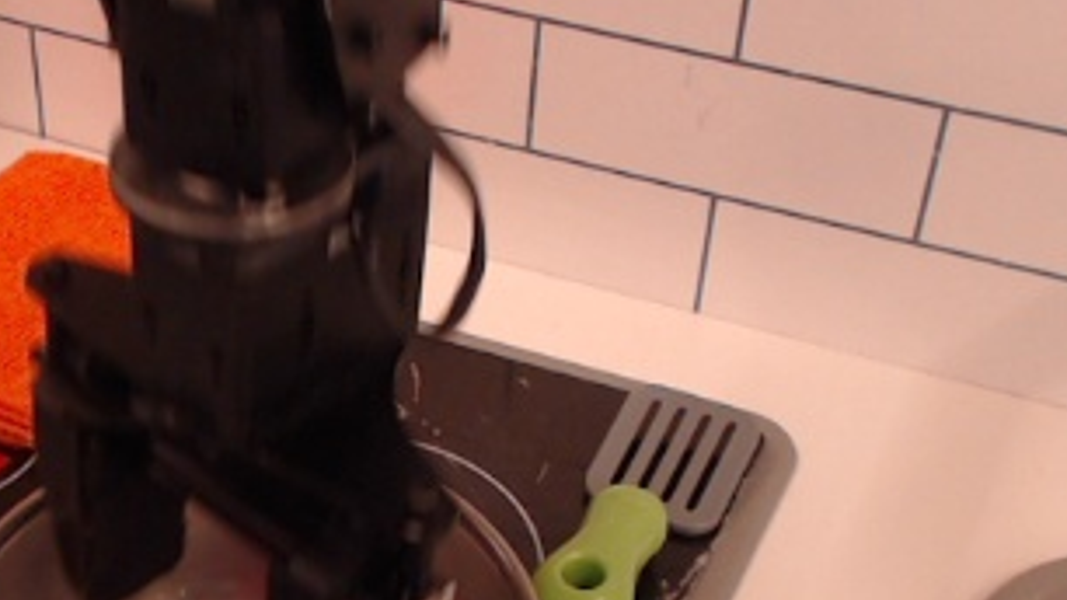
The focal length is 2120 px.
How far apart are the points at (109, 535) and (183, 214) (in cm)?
10.0
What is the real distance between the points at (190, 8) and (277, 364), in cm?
6.5
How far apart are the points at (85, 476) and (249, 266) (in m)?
0.076
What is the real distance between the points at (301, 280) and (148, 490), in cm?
7.9
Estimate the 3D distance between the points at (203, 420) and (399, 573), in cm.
4.3
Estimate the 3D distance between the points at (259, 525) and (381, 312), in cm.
4.3
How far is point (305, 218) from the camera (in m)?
0.331
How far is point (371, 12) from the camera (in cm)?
31.7
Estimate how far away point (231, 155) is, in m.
0.327
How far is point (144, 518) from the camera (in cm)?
41.9
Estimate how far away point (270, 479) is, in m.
0.380
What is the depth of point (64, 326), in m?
0.400
